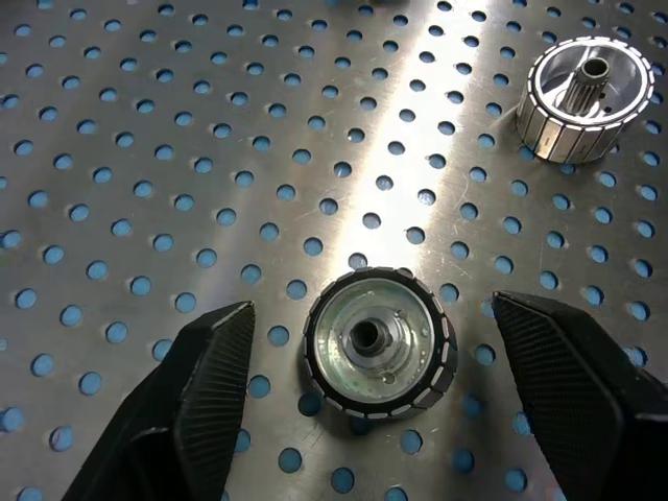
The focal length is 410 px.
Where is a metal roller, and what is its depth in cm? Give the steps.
Position in the image: (590, 84)
Opposite edges: (536, 60), (621, 131)
Apparent span = sqrt((621 - 536)**2 + (131 - 60)**2) = 111 px
Actual span ~ 3.6 cm
Depth = focal length * actual span / apparent span = 410 * 3.6 / 111 = 13.3 cm
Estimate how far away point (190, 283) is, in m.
0.130
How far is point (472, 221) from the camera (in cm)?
13.9
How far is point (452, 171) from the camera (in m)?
0.146
